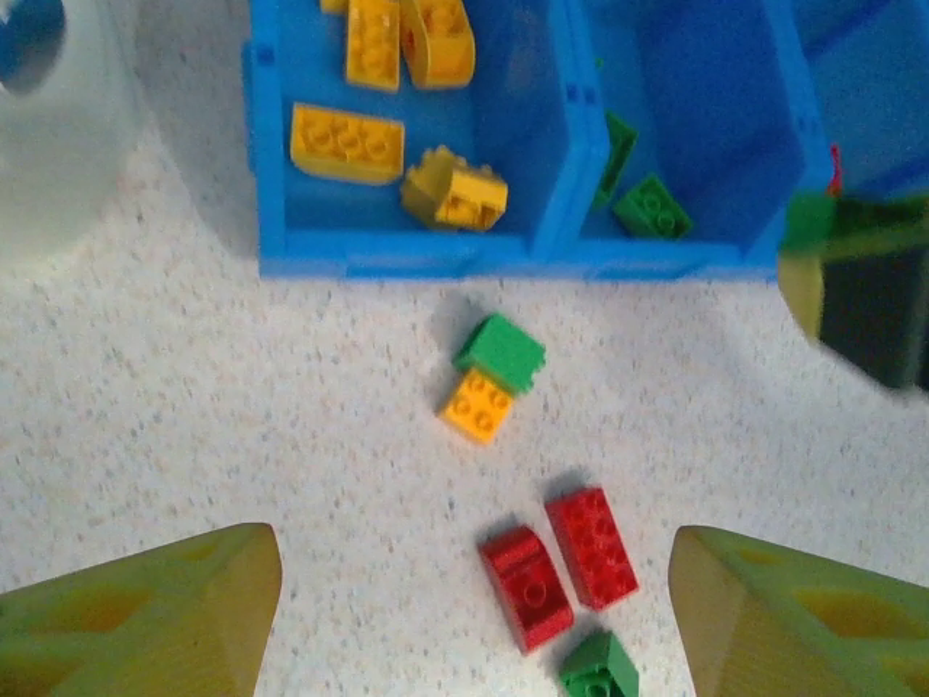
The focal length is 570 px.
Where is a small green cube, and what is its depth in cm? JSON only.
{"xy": [501, 353], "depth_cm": 32.1}
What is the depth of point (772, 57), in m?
0.34
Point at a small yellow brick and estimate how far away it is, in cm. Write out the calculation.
Position in the image: (476, 405)
Edge pixels: (462, 431), (494, 383)
Apparent size = √((494 − 462)² + (431 − 383)²) = 58 px
Physical size ≈ 3.3 cm
Depth = focal length × physical size / apparent size = 570 × 3.3 / 58 = 32.4 cm
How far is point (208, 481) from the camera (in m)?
0.29
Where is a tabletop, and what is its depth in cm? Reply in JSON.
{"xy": [217, 420], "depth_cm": 29.4}
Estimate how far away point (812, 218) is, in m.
0.23
